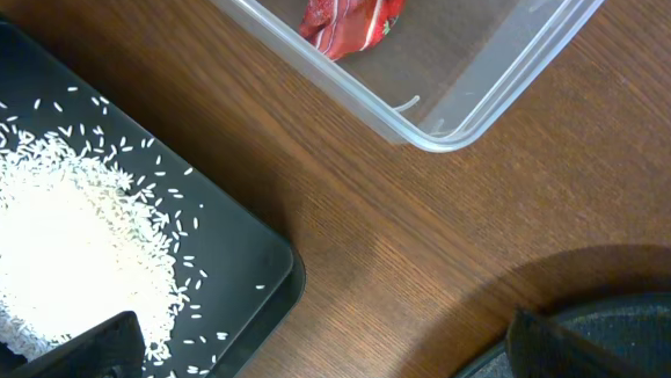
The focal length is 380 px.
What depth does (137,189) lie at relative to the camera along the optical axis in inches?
9.32

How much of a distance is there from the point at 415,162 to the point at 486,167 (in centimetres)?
4.7

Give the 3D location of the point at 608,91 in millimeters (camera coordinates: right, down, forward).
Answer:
(183, -65, 254)

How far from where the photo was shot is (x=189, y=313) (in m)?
0.240

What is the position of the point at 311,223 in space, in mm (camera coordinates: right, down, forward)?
(-16, 23, 247)

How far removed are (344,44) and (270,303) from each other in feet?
0.551

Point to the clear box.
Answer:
(465, 115)

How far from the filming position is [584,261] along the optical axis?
0.837ft

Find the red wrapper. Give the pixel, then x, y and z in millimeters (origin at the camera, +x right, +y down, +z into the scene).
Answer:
(350,11), at (9, -101, 216)

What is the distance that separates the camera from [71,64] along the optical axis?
0.241 metres

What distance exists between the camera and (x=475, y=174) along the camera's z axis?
0.823 ft

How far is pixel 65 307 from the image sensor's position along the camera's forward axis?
0.237 meters

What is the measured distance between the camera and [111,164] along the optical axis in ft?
0.774

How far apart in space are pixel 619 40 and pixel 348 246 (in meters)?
0.227

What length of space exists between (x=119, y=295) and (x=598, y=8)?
14.42 inches

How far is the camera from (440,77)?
249 millimetres
